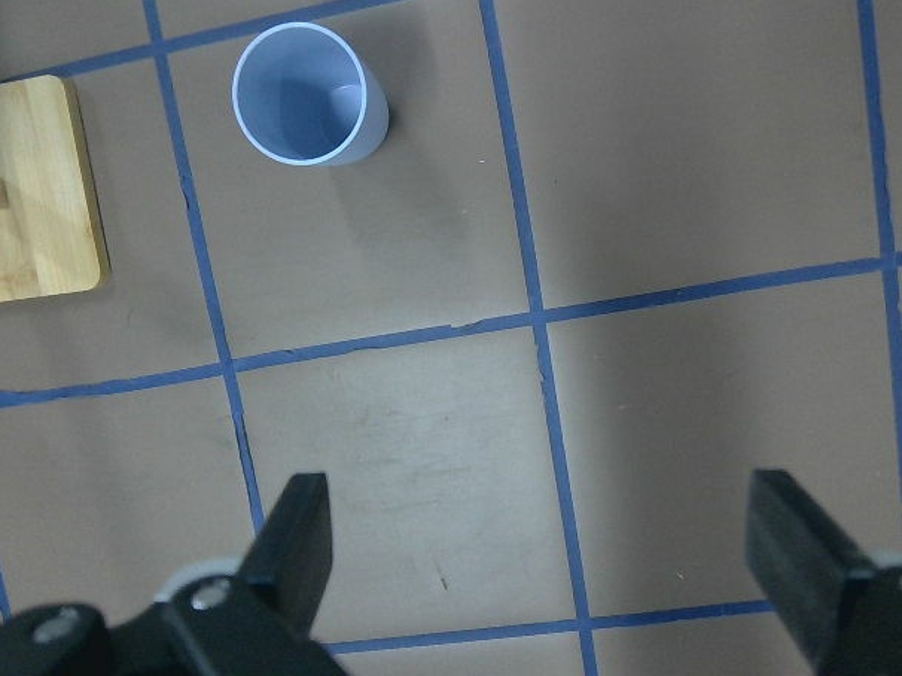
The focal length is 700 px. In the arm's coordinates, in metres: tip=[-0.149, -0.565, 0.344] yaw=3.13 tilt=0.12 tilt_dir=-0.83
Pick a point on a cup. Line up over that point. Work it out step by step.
Cup: at (311, 106)
Going straight down, the gripper lands at: (554, 314)
Gap right in the picture ~ -0.167 m
Gap up in the picture ~ 0.147 m
Picture right, in the arm's axes = (cos(yaw), sin(yaw)) = (cos(3.13), sin(3.13)) = (-1.000, 0.012)
Picture up, in the arm's axes = (-sin(yaw), cos(yaw)) = (-0.012, -1.000)
Move = gap right * picture right + gap up * picture up = -0.167 * (-1.000, 0.012) + 0.147 * (-0.012, -1.000) = (0.165, -0.149) m
Target = tip + move = (-0.149, -0.565) + (0.165, -0.149) = (0.016, -0.714) m
Length of the move = sqrt(0.165**2 + (-0.149)**2) = 0.222 m
Lined up to begin with (within 0.02 m)? 0.222 >= 0.02, so no
